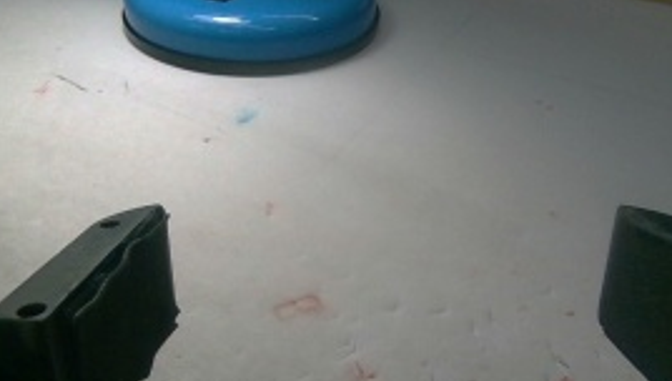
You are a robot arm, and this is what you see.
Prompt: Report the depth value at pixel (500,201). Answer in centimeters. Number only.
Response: 20.2

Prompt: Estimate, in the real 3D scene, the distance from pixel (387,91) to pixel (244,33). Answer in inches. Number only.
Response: 2.9

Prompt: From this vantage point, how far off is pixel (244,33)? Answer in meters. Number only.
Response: 0.261

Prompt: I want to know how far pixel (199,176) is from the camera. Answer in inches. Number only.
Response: 8.1

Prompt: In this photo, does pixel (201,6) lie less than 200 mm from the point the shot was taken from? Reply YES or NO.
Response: NO.

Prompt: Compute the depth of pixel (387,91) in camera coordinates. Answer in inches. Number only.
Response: 10.4

